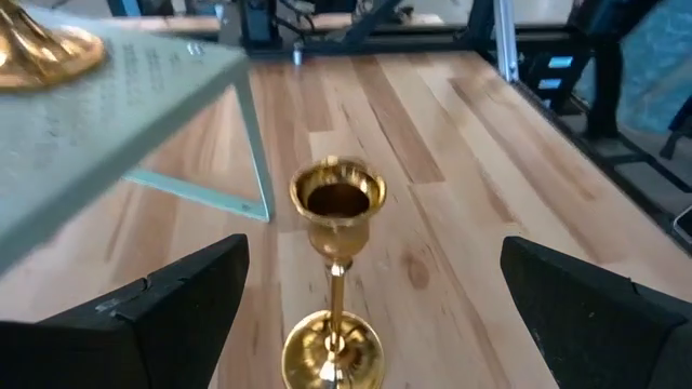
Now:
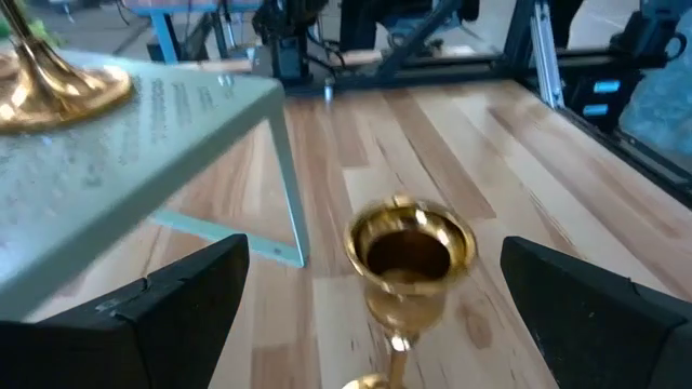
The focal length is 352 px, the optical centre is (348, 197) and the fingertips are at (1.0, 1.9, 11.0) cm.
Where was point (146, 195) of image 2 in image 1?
[122, 157]
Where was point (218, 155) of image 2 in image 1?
[193, 121]
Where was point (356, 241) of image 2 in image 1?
[299, 190]
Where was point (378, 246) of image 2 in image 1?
[317, 195]
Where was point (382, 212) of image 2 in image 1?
[318, 169]
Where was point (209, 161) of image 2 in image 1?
[184, 127]
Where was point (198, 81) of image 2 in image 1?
[168, 48]
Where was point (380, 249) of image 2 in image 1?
[319, 198]
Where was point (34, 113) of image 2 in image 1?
[13, 77]
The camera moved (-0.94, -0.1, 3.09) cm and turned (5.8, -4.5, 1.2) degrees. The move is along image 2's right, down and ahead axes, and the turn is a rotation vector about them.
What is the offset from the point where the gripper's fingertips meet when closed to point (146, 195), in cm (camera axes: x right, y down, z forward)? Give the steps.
Same point in image 1: (122, 157)
Lens distortion: small, but the point shifts too little to triangulate reliably
Estimated depth ≈ 12.3 cm
Right of the camera = (x - centre x) * depth / focal length = (146 - 348) * 12.3 / 352 = -7.1 cm
Down from the camera = (y - centre y) * depth / focal length = (195 - 197) * 12.3 / 352 = -0.1 cm
From the fingertips = (right, down, depth) - fingertips = (-7.1, -0.1, 12.3) - (1.0, 1.9, 11.0) = (-8.1, -2.0, 1.3) cm
Between the fingers? no
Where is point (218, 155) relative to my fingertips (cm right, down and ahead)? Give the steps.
Same point in image 1: (193, 121)
Lens distortion: small
With the camera's turn undone = (193, 121) rotated by (-5.8, 4.5, -1.2) degrees = (226, 162)
Parallax in x = 226 - 218 = 8 px, too small to triangulate
Estimated depth ≈ 15.4 cm
Right of the camera = (x - centre x) * depth / focal length = (218 - 348) * 15.4 / 352 = -5.7 cm
Down from the camera = (y - centre y) * depth / focal length = (155 - 197) * 15.4 / 352 = -1.8 cm
From the fingertips = (right, down, depth) - fingertips = (-5.7, -1.8, 15.4) - (1.0, 1.9, 11.0) = (-6.7, -3.7, 4.4) cm
Between the fingers? no
